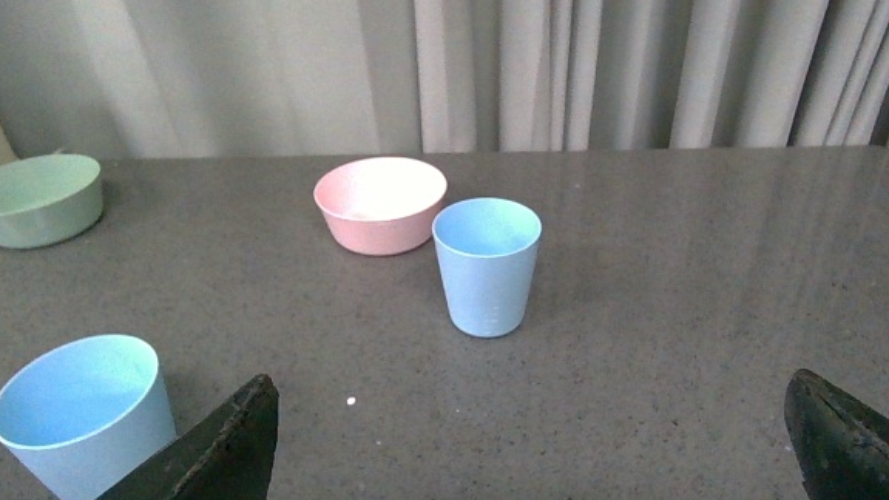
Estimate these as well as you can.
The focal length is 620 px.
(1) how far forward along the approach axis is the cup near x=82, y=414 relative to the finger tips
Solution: Approximately 17.7 centimeters.
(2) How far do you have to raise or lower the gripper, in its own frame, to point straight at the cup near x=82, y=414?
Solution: Target offset 18.4 centimeters down.
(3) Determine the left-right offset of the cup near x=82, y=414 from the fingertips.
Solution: Approximately 23.4 centimeters left.
